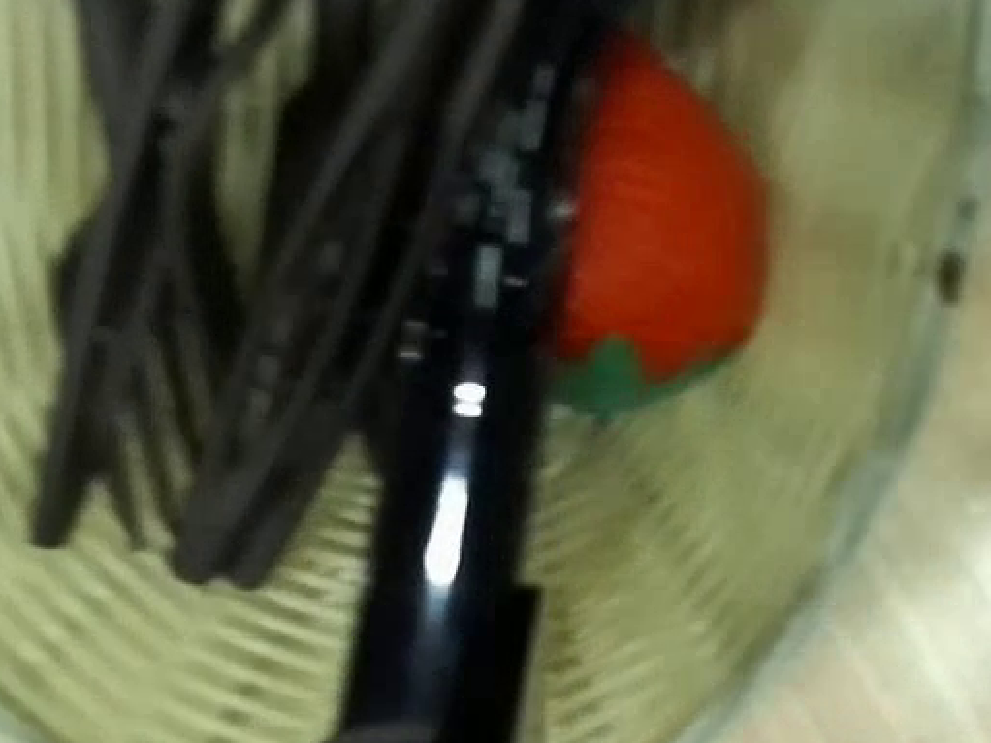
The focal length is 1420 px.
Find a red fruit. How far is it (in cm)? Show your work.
Location: (671, 226)
Endpoints: (651, 395), (690, 83)
Apparent span = sqrt((690 - 651)**2 + (395 - 83)**2) = 314 px
True span ~ 4.2 cm
Distance from the camera = focal length * true span / apparent span = 1420 * 4.2 / 314 = 19.0 cm
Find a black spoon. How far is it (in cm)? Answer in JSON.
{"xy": [495, 284], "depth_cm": 18.1}
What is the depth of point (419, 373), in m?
0.183
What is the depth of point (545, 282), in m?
0.182
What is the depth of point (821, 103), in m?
0.192
